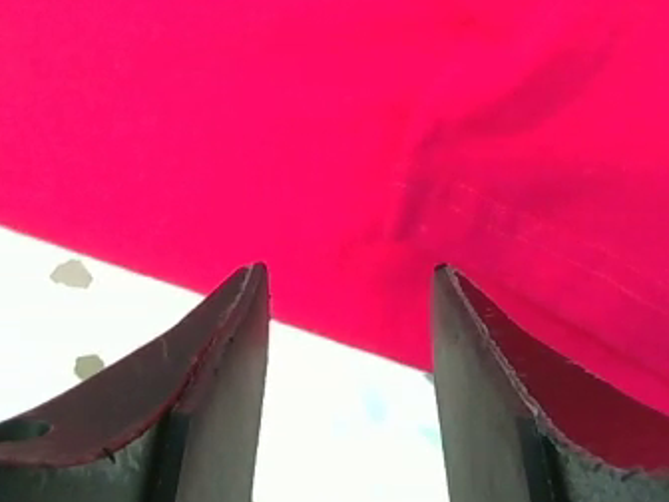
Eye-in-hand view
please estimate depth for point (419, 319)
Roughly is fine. approx. 9 inches
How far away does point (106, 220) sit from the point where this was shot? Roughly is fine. approx. 11 inches
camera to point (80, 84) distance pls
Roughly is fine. approx. 11 inches
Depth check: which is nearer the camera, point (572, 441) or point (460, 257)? point (572, 441)
